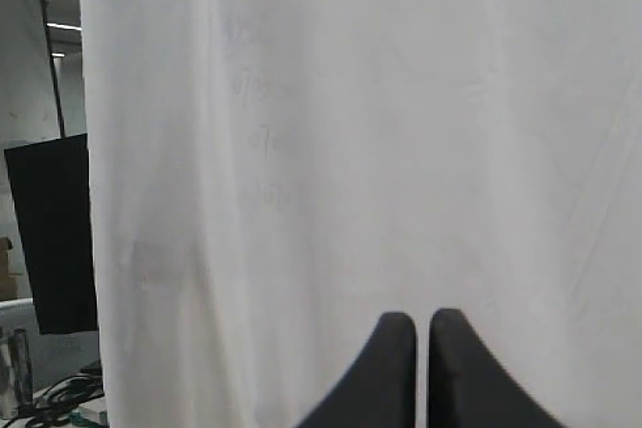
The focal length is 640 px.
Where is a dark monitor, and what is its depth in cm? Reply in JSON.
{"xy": [49, 234], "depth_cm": 129.8}
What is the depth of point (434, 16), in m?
0.710
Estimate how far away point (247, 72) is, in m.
0.798
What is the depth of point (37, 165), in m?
1.286
